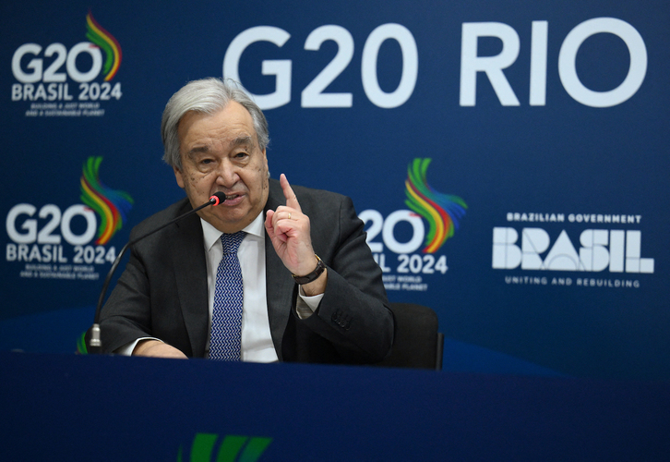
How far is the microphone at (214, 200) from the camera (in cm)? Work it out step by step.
Edge pixels: (217, 192), (87, 352)
Real size parallel to the image plane ≈ 31.3 cm
Apparent size = sqrt((217 - 87)^2 + (352 - 192)^2) = 206 px
Focal length ≈ 2970 px
Distance = focal length * real size / apparent size = 2970 * 31.3 / 206 = 451.3 cm
